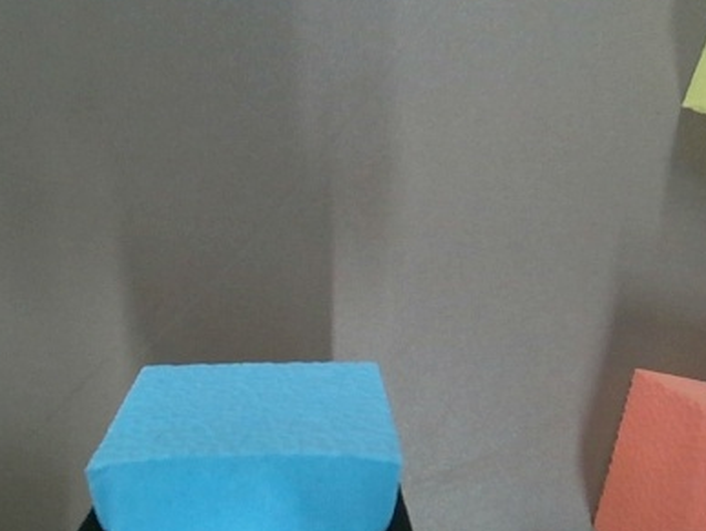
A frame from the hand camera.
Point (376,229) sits 9in from the camera.
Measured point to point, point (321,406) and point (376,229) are 4in apart.
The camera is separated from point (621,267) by 10in.
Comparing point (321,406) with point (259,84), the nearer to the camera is point (321,406).
